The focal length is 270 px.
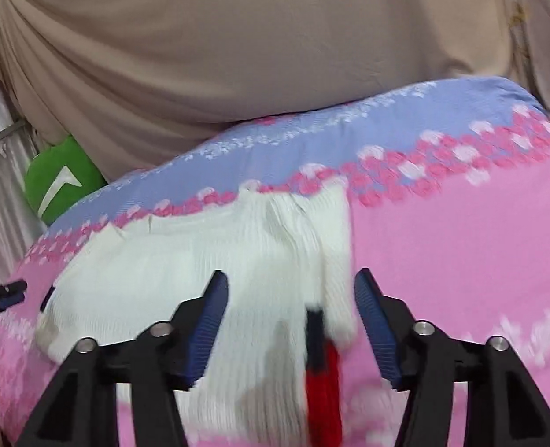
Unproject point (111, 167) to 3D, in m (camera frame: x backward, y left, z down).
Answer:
(-0.734, 0.520, -0.167)

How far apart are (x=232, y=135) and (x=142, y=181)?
0.782 ft

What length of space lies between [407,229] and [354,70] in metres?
0.368

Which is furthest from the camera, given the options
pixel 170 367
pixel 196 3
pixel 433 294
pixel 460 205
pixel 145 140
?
pixel 145 140

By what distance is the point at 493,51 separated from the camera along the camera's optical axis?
0.313 metres

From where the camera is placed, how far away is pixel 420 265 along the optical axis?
0.213 meters

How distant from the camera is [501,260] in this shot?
0.176 metres

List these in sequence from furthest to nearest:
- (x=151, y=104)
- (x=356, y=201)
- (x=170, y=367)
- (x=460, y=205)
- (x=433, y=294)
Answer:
(x=151, y=104), (x=356, y=201), (x=460, y=205), (x=433, y=294), (x=170, y=367)

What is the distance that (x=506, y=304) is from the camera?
14.9 centimetres

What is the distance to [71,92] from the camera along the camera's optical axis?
526 millimetres

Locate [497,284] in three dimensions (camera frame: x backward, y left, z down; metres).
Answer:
(-0.163, -0.181, 0.055)

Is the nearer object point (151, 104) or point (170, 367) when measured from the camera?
point (170, 367)

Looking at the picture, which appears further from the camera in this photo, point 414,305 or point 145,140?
point 145,140

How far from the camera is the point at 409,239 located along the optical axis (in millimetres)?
239

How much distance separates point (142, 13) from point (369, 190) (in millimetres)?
561

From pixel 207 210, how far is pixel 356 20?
1.426ft

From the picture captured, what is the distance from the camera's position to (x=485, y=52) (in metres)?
0.321

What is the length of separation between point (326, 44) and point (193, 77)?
0.933ft

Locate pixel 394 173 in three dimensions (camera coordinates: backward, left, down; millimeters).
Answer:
(-315, -150, -62)

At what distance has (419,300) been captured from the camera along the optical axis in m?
0.190

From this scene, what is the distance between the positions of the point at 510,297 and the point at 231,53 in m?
0.575

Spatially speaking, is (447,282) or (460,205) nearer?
(447,282)

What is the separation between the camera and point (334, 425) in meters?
0.139
